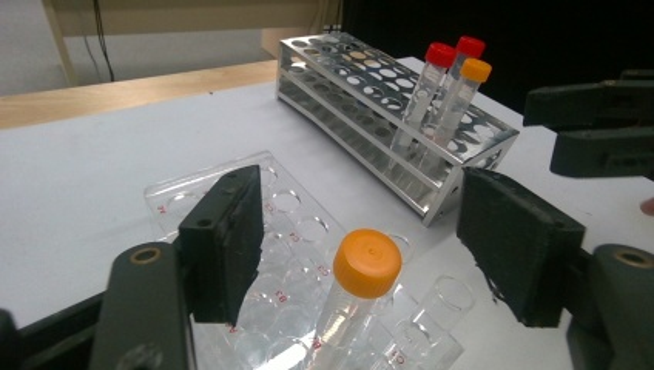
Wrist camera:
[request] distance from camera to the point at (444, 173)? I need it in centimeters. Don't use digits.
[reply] Twenty-seven centimetres
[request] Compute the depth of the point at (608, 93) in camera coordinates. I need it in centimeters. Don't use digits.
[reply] Twenty centimetres
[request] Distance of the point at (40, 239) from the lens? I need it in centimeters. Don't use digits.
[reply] Twenty-two centimetres
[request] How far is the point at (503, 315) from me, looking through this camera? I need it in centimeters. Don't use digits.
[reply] Twenty-four centimetres
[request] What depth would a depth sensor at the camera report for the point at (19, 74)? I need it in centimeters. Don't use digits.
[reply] One hundred sixty centimetres
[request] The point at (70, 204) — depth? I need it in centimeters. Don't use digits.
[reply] Twenty-five centimetres
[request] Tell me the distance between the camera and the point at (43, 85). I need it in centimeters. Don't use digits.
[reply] One hundred fifty-seven centimetres
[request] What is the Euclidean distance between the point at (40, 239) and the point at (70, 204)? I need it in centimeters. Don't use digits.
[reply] Three centimetres
